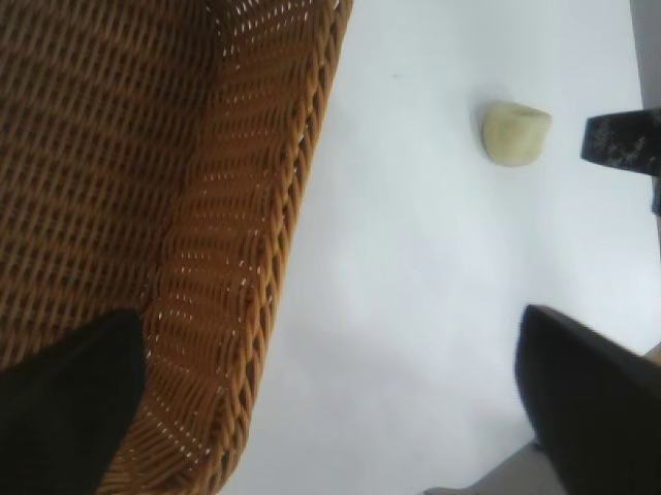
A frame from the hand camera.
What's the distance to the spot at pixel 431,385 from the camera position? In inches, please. Its depth is about 17.2 inches.
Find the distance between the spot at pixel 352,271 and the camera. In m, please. I'd estimate 0.393 metres.
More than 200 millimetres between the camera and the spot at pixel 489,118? yes
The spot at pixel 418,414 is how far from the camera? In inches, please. It's roughly 16.9 inches from the lens.
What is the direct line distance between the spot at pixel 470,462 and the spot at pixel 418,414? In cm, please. Estimated: 8.1 centimetres.
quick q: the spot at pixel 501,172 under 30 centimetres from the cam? no
